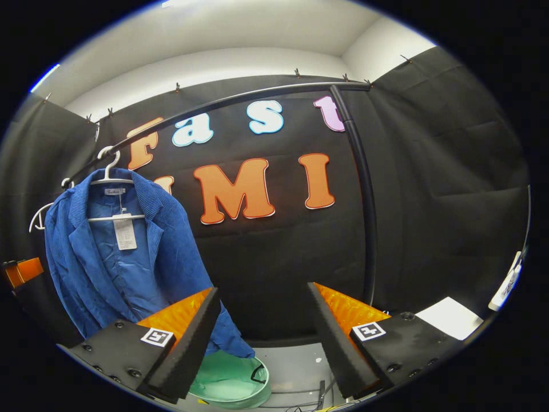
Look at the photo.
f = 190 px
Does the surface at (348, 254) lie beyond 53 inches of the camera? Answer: no
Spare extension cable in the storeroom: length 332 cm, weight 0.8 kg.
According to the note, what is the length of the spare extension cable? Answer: The spare extension cable is 332 cm long.
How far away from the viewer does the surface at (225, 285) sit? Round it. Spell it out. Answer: thirty-four inches
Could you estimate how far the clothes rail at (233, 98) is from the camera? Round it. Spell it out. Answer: ten inches
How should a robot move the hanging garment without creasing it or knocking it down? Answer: Grip it by its hanger, lift the hook clear of the rail, and move it slowly so the fabric hangs freely.
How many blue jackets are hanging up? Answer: There is one blue jacket.
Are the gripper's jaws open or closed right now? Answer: The gripper is open, with a wide gap between its two fingers.
